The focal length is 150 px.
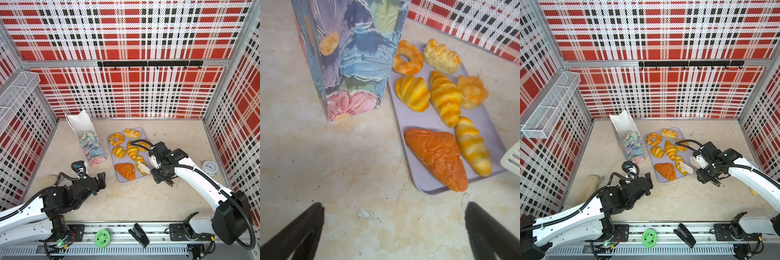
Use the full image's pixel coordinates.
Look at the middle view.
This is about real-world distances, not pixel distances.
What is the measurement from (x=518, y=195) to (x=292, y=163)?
471 millimetres

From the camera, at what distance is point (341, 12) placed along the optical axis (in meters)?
0.137

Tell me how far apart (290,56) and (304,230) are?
34.2cm

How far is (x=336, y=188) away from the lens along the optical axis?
0.785 feet

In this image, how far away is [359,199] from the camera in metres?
0.242

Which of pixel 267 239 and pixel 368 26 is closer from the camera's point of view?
pixel 368 26

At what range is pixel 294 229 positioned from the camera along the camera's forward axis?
0.248 ft

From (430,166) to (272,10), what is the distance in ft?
1.595

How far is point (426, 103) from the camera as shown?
329 mm

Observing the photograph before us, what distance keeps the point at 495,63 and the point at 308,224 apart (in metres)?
0.706

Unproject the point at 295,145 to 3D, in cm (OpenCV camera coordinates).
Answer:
(-15.7, 2.4, 24.8)

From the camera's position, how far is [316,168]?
243mm

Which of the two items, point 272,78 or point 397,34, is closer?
point 397,34

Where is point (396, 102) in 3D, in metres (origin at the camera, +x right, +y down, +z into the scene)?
(0.016, -0.060, 0.338)

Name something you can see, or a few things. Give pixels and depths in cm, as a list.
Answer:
- tray (428,117): 34.7 cm

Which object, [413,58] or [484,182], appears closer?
[484,182]

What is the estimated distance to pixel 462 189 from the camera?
261 mm

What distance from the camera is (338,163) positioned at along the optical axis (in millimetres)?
255
